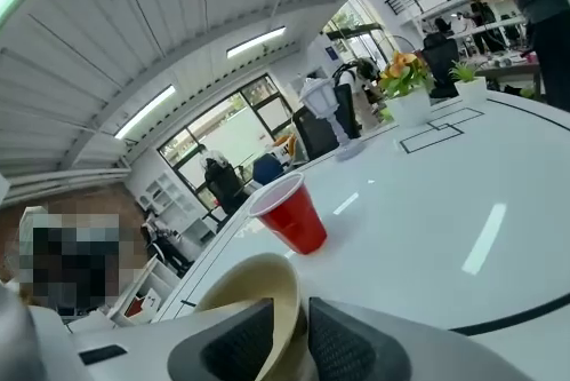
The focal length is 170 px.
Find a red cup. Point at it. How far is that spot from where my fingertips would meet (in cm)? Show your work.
Where the fingertips would meet: pixel (278, 296), depth ≈ 10.7 cm
Red cup: pixel (285, 207), depth ≈ 15.8 cm
Forward = object depth − fingertip depth = 15.8 − 10.7 = 5.1 cm
Right of the fingertips ≈ 0.3 cm
Down from the fingertips ≈ -6.0 cm
Straight-line distance = √(forward² + right² + down²) = √(5.1² + 0.3² + (-6.0)²) = 7.9 cm
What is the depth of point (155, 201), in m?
3.343
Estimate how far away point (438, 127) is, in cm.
22.8
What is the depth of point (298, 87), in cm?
359.0
